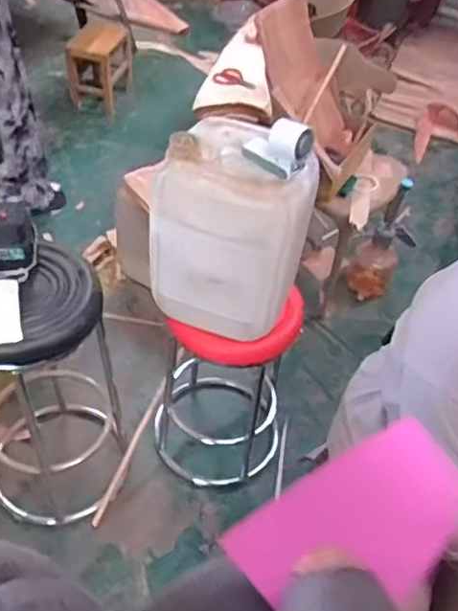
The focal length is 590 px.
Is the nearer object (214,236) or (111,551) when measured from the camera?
(214,236)

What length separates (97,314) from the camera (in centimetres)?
130.3

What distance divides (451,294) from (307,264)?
1967mm

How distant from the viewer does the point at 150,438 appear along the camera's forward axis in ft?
6.288

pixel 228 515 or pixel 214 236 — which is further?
pixel 228 515

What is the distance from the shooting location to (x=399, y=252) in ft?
8.769

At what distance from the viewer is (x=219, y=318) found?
135.5 centimetres

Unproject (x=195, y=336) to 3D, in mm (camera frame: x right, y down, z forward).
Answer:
(-79, 76, 1416)

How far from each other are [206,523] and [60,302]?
35.96 inches

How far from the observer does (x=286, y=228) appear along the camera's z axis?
3.762 feet

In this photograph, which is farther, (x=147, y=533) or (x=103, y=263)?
(x=103, y=263)

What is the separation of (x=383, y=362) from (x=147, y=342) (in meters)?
1.380

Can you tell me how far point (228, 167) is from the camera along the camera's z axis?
48.24 inches

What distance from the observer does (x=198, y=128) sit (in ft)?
4.247

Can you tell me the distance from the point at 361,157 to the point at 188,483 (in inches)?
60.33

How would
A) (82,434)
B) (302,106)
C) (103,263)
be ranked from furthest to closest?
1. (103,263)
2. (302,106)
3. (82,434)

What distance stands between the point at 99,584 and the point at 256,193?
1113mm

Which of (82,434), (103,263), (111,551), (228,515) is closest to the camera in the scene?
(111,551)

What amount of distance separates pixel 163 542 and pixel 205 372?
647 mm

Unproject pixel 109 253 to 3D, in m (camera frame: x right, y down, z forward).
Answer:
(-0.527, -0.228, 2.657)

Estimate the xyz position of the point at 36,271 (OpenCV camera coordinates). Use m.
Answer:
(-0.409, -0.071, 1.280)

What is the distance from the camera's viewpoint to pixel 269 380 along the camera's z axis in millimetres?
1945

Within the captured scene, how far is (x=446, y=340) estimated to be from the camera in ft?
2.569
